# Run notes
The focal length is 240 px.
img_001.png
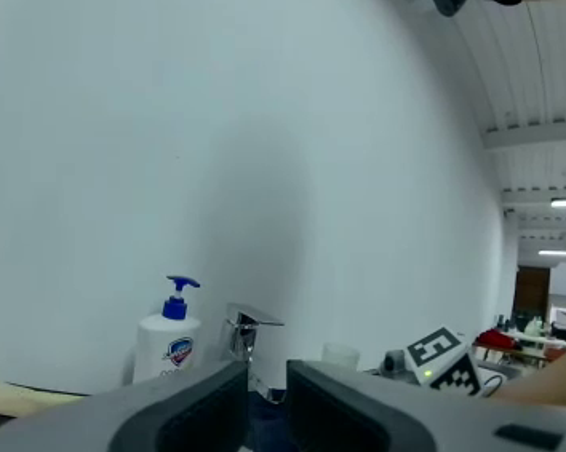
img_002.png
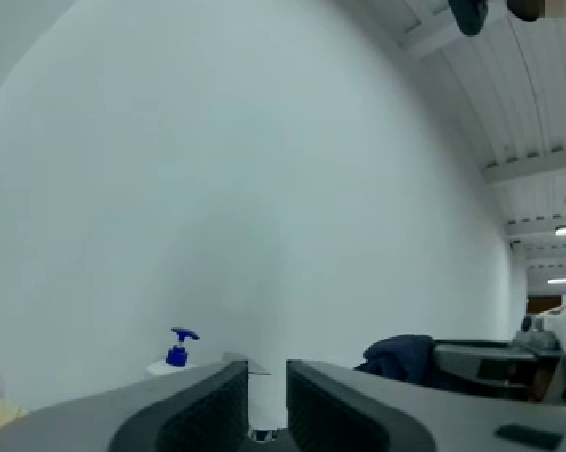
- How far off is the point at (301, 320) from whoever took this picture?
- 21.3 in
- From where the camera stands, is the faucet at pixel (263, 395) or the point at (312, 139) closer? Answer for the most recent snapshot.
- The faucet at pixel (263, 395)
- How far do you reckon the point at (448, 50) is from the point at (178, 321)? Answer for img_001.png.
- 96.3 in
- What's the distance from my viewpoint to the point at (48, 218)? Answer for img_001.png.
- 9.3 in
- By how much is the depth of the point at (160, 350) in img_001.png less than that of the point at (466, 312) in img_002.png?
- 42.9 in
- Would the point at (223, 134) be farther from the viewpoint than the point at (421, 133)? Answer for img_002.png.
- No
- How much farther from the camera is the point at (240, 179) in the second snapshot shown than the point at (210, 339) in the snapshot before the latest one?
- 4.9 in
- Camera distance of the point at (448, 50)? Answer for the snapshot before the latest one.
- 59.3 in
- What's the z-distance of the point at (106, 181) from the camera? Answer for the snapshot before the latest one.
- 11.2 in
